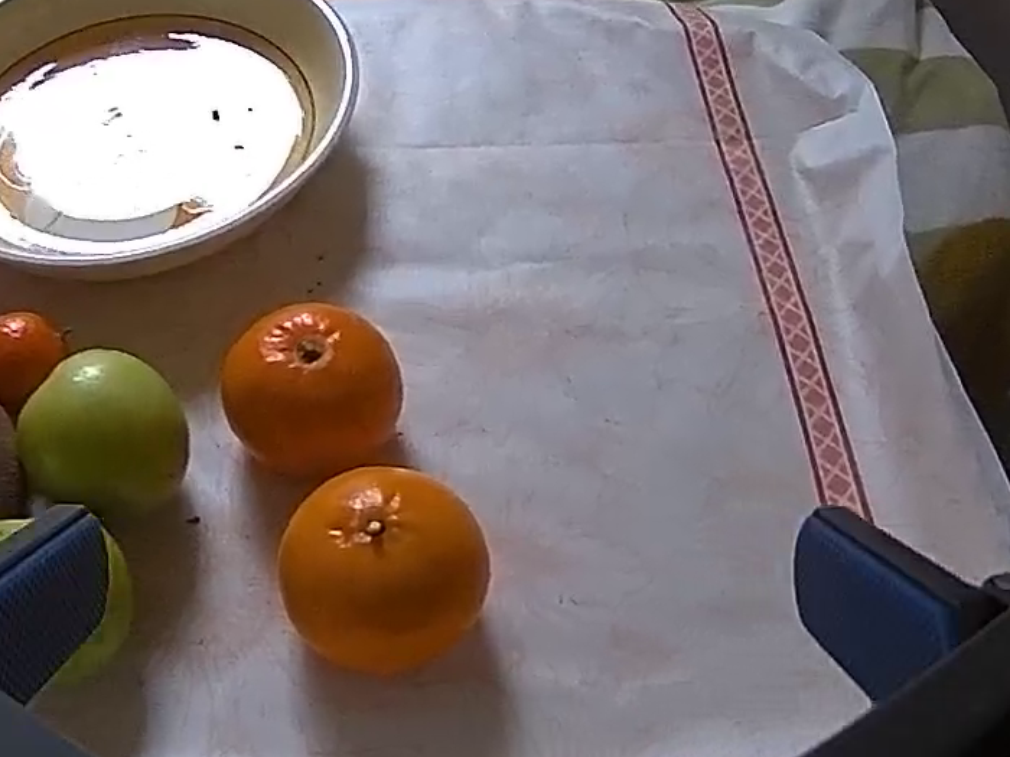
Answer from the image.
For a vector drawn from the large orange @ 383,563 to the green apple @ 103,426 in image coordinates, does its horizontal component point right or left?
left
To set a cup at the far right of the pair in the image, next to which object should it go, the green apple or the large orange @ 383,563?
the large orange
